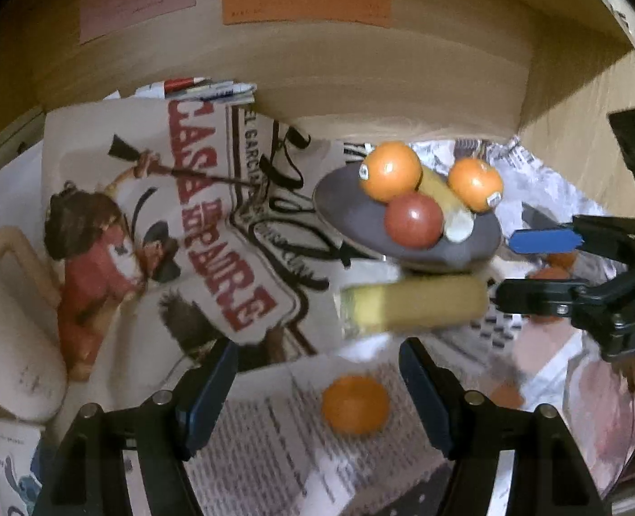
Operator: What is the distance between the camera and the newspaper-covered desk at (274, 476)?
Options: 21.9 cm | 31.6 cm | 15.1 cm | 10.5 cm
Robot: 10.5 cm
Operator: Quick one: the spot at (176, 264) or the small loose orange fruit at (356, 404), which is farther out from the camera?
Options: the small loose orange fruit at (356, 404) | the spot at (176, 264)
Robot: the spot at (176, 264)
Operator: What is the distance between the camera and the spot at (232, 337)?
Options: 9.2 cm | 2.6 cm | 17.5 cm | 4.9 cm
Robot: 17.5 cm
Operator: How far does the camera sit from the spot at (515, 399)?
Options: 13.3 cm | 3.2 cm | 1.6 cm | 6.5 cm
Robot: 13.3 cm
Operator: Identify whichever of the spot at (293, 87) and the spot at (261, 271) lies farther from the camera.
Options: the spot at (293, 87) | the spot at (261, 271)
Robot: the spot at (293, 87)
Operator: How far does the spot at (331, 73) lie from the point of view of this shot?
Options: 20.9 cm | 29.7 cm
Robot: 29.7 cm
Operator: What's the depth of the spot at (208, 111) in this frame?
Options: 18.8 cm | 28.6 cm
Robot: 18.8 cm
